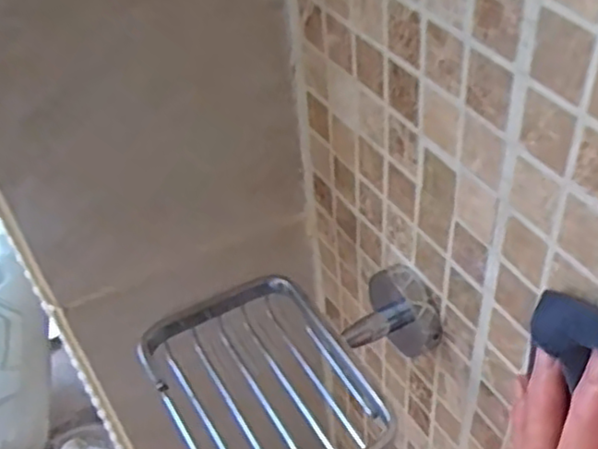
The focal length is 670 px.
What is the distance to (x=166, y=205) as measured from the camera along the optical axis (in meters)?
0.42

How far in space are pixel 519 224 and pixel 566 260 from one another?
0.095 feet

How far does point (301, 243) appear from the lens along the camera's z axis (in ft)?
1.60

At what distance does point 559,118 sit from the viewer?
0.22 metres

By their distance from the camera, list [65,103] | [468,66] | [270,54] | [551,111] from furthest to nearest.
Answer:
1. [270,54]
2. [65,103]
3. [468,66]
4. [551,111]

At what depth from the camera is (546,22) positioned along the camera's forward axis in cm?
21.0

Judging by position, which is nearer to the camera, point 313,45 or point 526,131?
point 526,131

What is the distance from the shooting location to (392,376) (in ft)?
1.47

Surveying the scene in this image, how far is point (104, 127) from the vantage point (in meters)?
0.38

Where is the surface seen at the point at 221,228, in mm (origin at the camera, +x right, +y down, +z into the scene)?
(-46, 4, 455)

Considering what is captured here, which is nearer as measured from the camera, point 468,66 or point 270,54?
point 468,66

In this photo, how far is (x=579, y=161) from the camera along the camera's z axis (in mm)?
216

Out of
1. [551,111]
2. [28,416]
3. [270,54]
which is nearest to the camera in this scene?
[551,111]

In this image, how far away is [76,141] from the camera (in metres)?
0.37

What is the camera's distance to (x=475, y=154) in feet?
0.89

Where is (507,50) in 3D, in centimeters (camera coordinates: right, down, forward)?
(7.4, -6.1, 23.2)

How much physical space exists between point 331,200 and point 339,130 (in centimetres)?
5.5

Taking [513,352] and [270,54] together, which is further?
[270,54]

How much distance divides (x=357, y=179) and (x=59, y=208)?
6.28 inches

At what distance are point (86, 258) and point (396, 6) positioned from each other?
0.780ft

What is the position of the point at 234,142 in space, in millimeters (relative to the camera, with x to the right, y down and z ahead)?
(-34, -47, 416)

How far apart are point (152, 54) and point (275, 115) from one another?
76 millimetres

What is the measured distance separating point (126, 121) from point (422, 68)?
173 mm
